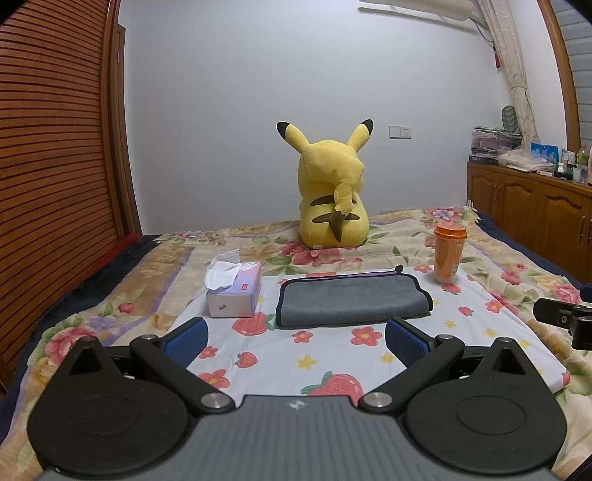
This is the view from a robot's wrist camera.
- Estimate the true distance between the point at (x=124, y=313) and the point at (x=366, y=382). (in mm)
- 543 millimeters
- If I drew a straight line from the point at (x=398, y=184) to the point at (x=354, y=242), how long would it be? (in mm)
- 1225 millimeters
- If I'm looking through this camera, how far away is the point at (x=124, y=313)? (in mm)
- 546 millimeters
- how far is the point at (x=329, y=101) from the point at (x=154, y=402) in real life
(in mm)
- 1955 millimeters
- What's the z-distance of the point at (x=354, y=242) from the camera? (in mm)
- 898 millimeters
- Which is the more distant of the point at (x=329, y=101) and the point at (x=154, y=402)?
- The point at (x=329, y=101)
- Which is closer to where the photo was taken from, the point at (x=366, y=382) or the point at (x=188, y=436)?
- The point at (x=188, y=436)
